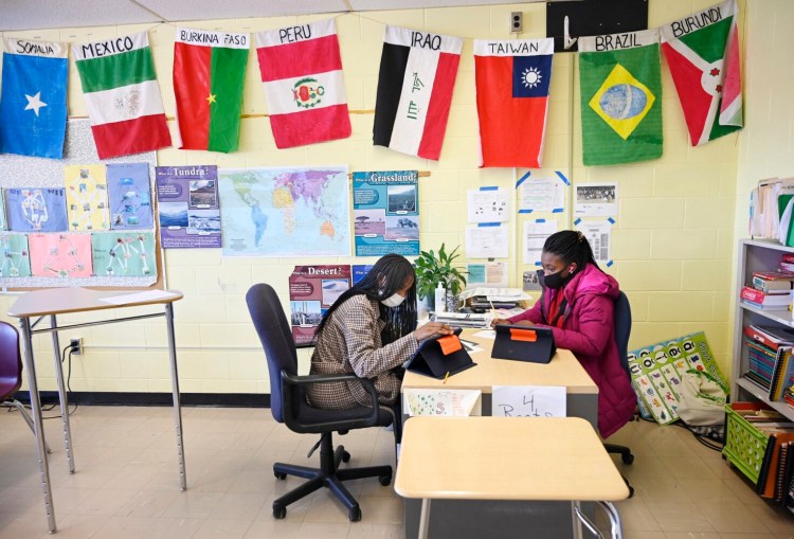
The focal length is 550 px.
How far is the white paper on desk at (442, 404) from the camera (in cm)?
193.0
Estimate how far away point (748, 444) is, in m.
2.64
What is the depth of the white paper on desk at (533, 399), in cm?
192.5
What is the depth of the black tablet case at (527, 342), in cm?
223.8
